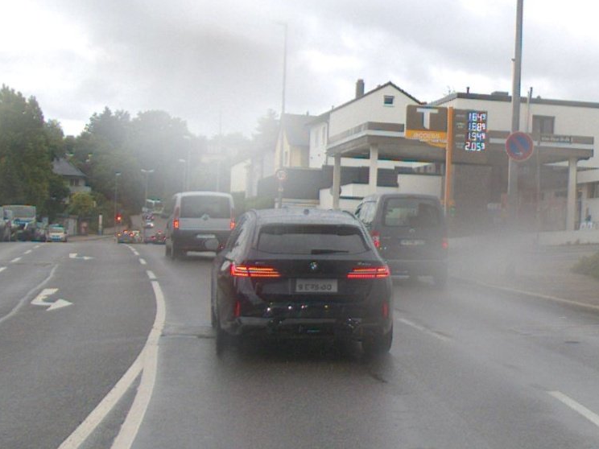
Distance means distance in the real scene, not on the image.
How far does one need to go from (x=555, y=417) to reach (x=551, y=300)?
41.5ft

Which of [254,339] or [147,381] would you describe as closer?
[147,381]

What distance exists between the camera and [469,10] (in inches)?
1053

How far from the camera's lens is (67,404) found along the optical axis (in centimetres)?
1021

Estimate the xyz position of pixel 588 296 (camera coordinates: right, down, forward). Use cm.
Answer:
(487, 117, 2166)

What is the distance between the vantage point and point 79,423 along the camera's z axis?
30.4 ft

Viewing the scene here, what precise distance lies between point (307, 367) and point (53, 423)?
3.87 m

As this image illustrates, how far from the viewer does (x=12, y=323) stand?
16.7 meters

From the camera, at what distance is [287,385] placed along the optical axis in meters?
12.8

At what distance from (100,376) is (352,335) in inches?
102

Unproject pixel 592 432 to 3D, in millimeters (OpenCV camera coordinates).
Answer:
(2048, 1390, 8948)

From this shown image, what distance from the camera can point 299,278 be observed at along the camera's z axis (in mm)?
12880

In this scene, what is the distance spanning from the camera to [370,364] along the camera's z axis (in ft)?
42.5

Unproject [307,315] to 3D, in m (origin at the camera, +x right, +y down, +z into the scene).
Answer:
(0.09, 0.86, 12.83)

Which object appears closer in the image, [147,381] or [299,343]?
[147,381]

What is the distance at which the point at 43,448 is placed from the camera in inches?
327

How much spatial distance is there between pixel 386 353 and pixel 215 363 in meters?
1.76

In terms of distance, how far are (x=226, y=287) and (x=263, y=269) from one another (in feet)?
1.30

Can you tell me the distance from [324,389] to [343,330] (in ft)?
6.61

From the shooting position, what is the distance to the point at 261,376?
12.7 m
